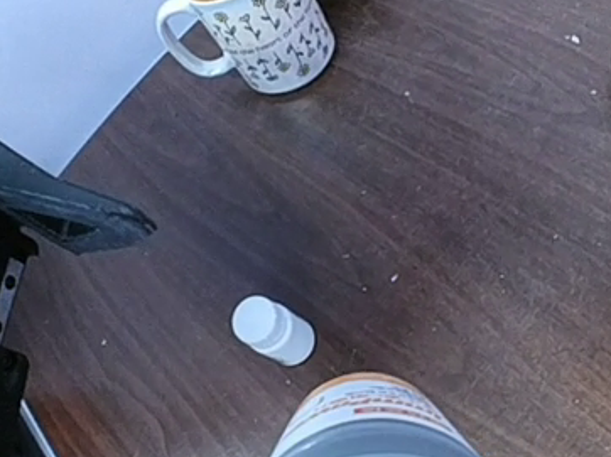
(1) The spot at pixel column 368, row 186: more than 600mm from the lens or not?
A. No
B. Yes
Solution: A. No
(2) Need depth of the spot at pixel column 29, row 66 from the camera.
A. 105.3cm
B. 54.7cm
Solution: B. 54.7cm
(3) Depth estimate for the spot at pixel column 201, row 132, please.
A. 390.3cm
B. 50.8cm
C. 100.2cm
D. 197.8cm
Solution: B. 50.8cm
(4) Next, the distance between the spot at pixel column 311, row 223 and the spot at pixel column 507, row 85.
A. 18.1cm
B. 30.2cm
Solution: A. 18.1cm
